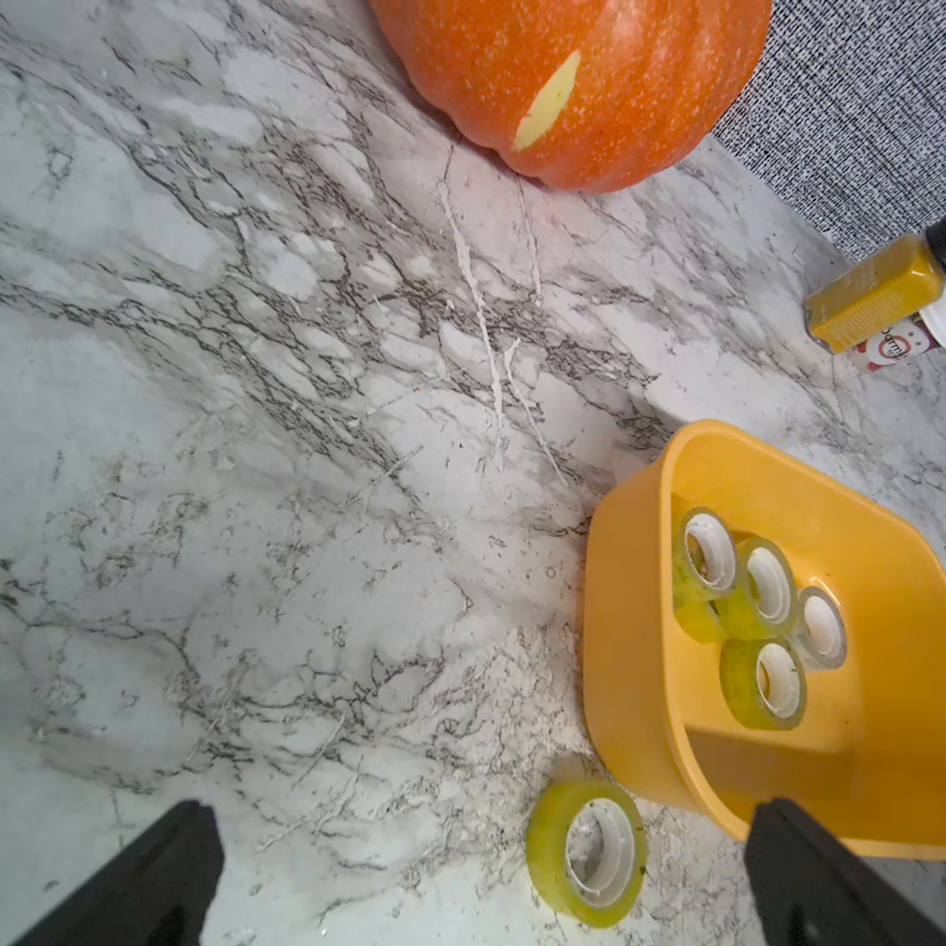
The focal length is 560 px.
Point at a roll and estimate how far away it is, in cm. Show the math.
Pixel: (586, 830)
Edges: (526, 842), (646, 862)
Apparent size = sqrt((646 - 526)^2 + (862 - 842)^2) = 122 px
Actual size: about 4.9 cm
Distance = focal length * actual size / apparent size = 560 * 4.9 / 122 = 22.5 cm
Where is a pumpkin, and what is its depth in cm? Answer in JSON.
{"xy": [592, 88], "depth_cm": 24.7}
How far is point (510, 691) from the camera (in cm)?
23.1
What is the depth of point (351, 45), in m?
0.285
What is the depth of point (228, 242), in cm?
22.2
